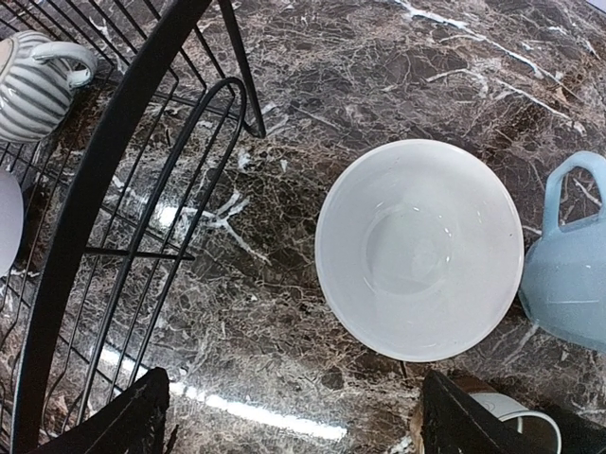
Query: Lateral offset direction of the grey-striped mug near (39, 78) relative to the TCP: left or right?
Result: left
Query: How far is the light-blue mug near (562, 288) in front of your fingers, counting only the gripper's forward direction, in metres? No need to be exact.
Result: 0.04 m
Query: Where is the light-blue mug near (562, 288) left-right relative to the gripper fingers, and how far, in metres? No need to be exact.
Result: right: 0.14 m
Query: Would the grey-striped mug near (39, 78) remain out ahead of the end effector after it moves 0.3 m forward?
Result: no
